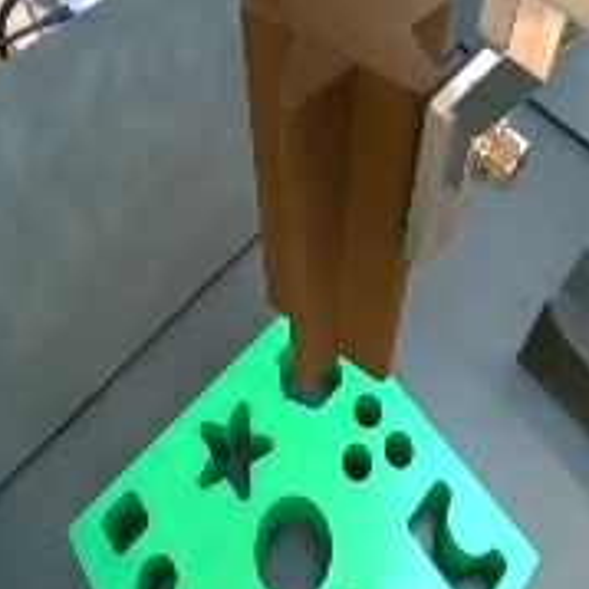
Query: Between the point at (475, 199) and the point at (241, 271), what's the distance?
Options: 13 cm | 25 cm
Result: 25 cm
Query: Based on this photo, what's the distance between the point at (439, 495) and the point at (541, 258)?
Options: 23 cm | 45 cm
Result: 23 cm
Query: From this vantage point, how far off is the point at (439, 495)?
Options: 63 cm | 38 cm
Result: 38 cm
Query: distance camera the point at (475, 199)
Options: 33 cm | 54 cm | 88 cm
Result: 54 cm
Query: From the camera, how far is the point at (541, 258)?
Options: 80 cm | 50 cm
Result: 50 cm
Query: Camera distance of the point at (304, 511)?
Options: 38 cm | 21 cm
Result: 38 cm
